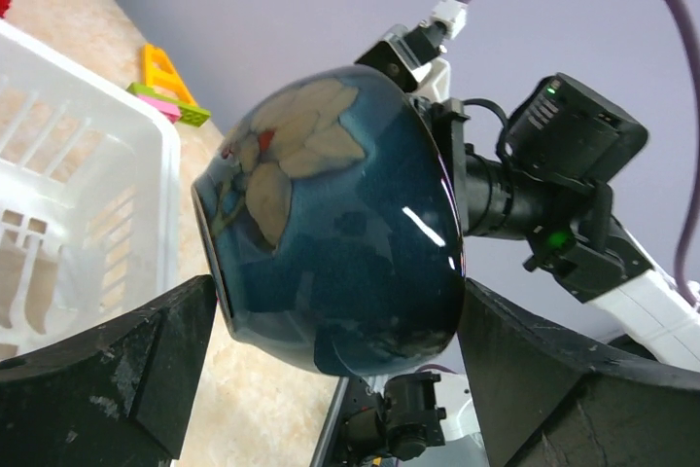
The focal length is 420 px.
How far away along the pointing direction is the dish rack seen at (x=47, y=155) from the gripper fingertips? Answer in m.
0.209 m.

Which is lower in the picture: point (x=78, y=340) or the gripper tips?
Point (x=78, y=340).

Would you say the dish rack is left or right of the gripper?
Left.

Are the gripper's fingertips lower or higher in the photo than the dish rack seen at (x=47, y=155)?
Lower.

